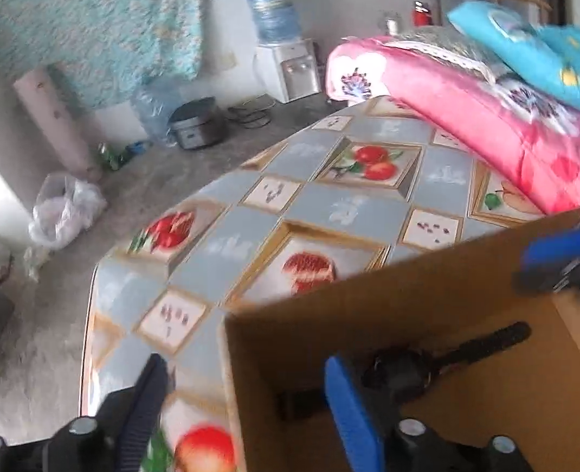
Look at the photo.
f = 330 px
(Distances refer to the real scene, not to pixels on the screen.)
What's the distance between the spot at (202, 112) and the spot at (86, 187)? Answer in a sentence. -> The estimated distance from the spot at (86, 187) to the spot at (202, 112) is 0.70 meters.
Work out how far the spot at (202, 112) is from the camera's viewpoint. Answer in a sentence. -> Relative to the camera, the spot at (202, 112) sits at a depth of 1.59 meters.
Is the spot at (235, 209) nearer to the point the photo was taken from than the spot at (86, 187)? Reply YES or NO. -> YES.
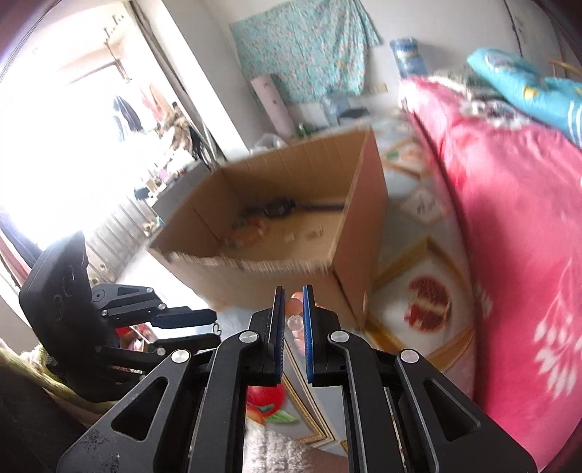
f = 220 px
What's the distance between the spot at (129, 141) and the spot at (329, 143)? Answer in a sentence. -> The estimated distance from the spot at (329, 143) to the spot at (129, 141) is 2.63 meters.
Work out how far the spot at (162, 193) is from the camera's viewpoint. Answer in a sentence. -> Relative to the camera, the spot at (162, 193) sits at a depth of 1.44 meters.
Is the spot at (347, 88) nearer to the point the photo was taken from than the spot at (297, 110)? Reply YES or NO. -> YES.
